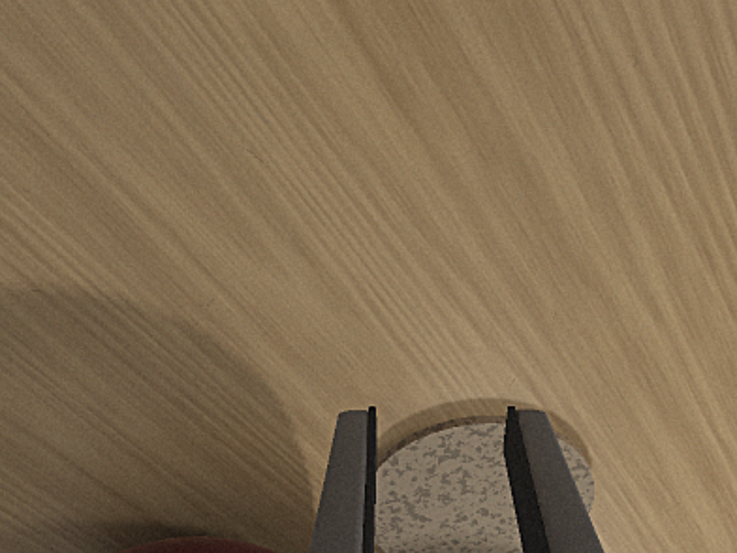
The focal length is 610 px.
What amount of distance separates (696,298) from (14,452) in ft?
0.82

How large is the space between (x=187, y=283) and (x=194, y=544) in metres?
0.10

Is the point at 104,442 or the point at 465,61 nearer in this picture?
the point at 465,61

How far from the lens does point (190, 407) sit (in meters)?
0.22

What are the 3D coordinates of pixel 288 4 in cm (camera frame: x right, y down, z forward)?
(-2.0, -6.7, 15.0)

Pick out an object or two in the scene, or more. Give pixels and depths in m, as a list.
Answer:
- coaster [457,497]: 0.244 m

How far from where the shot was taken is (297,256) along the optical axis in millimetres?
189

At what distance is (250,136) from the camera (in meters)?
0.17

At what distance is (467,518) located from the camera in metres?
0.25

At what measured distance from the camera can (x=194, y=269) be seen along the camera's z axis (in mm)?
192

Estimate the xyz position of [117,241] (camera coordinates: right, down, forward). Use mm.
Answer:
(-75, -11, 186)

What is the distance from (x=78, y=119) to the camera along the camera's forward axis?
0.545 feet

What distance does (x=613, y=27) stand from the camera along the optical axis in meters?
0.15

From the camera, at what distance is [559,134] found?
0.17 m

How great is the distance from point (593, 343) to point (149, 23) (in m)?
0.17

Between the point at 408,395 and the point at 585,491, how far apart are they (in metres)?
0.09
